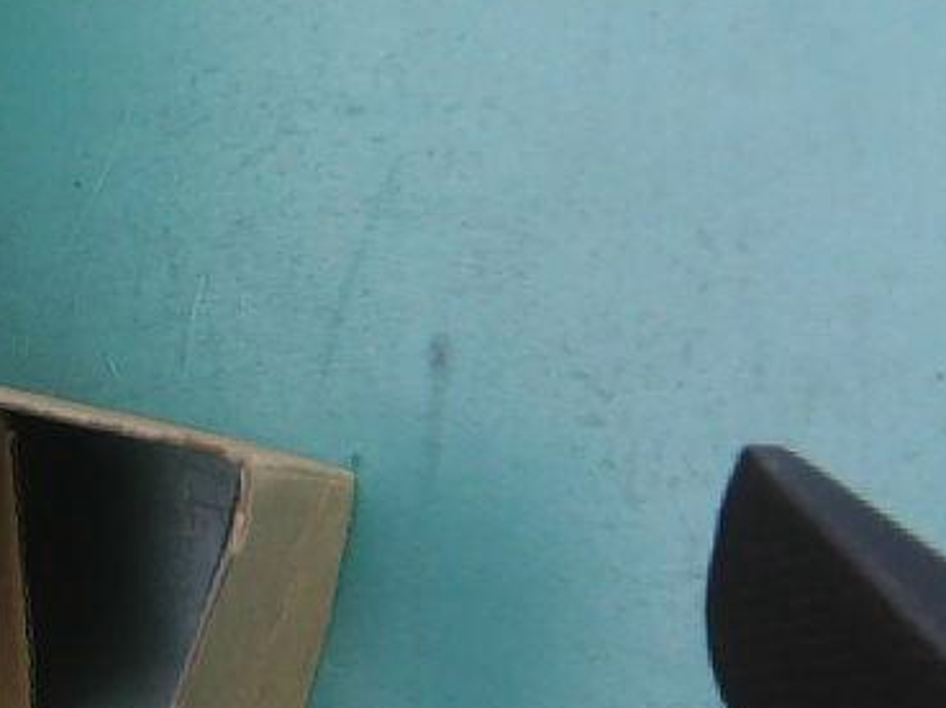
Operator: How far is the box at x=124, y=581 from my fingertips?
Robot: 9.7 in
